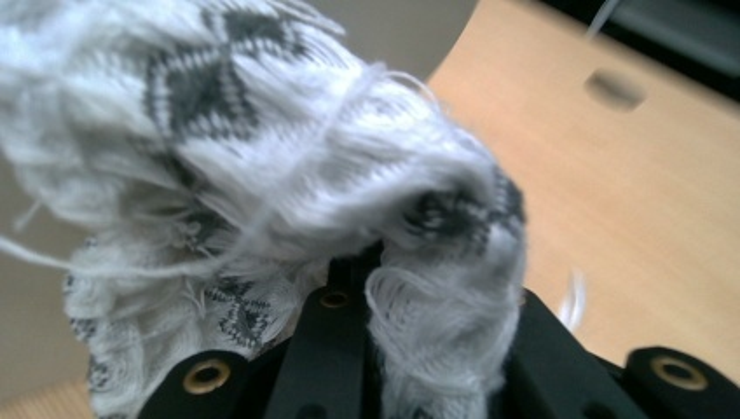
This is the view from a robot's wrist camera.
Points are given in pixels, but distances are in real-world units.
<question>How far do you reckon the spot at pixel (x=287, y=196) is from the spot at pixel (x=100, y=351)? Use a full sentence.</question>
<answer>distance from the spot at pixel (x=287, y=196) to the spot at pixel (x=100, y=351) is roughly 5.7 cm</answer>
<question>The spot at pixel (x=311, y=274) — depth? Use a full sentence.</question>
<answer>The spot at pixel (x=311, y=274) has a depth from the camera of 8.7 cm.</answer>
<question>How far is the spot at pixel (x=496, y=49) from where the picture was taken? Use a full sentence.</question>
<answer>The spot at pixel (x=496, y=49) sits 35.5 cm from the camera.</answer>
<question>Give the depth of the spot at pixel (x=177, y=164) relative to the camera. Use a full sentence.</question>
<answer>Relative to the camera, the spot at pixel (x=177, y=164) sits at a depth of 6.3 cm.</answer>
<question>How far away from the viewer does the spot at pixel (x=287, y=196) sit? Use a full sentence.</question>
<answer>In this image, the depth of the spot at pixel (x=287, y=196) is roughly 6.0 cm.</answer>
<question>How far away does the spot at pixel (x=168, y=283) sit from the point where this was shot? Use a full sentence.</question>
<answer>In this image, the depth of the spot at pixel (x=168, y=283) is roughly 8.1 cm.</answer>
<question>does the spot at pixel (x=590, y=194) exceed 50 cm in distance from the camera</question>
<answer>No</answer>
